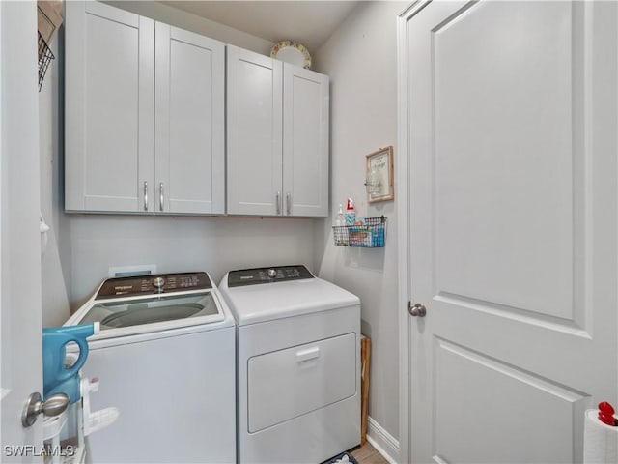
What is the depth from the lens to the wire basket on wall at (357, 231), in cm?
161.4
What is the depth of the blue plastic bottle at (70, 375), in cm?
73.2
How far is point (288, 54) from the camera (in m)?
2.145
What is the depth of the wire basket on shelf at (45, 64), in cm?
89.3
